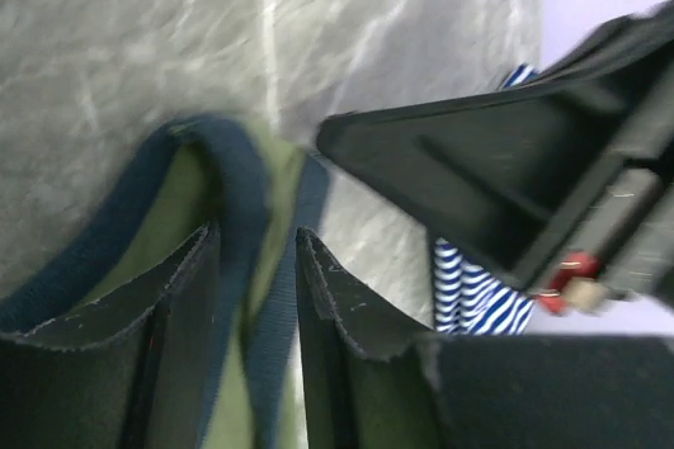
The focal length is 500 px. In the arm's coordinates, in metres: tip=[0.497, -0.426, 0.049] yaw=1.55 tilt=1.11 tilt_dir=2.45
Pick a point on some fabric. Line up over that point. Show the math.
Fabric: pixel (203, 168)
Spot straight below the gripper: (228, 231)
Error right in the picture ≈ -0.002 m
Error up in the picture ≈ 0.019 m
Picture right, in the arm's axes = (cos(yaw), sin(yaw)) = (cos(1.55), sin(1.55)) = (0.021, 1.000)
Picture up, in the arm's axes = (-sin(yaw), cos(yaw)) = (-1.000, 0.021)
Move = error right * picture right + error up * picture up = -0.002 * (0.021, 1.000) + 0.019 * (-1.000, 0.021) = (-0.019, -0.002) m
Target = tip + move = (0.497, -0.426) + (-0.019, -0.002) = (0.478, -0.428) m
Distance to move = sqrt((-0.019)^2 + (-0.002)^2) = 0.019 m
Lined up before the move (within 0.02 m)? 0.019 < 0.02, so yes
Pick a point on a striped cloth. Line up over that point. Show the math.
Striped cloth: pixel (474, 302)
Spot straight below the gripper: (228, 231)
Error right in the picture ≈ 0.230 m
Error up in the picture ≈ -0.085 m
Picture right, in the arm's axes = (cos(yaw), sin(yaw)) = (cos(1.55), sin(1.55)) = (0.021, 1.000)
Picture up, in the arm's axes = (-sin(yaw), cos(yaw)) = (-1.000, 0.021)
Move = error right * picture right + error up * picture up = 0.230 * (0.021, 1.000) + (-0.085) * (-1.000, 0.021) = (0.090, 0.228) m
Target = tip + move = (0.497, -0.426) + (0.090, 0.228) = (0.587, -0.198) m
Distance to move = sqrt(0.090^2 + 0.228^2) = 0.245 m
Lined up before the move (within 0.02 m)? 0.245 >= 0.02, so no
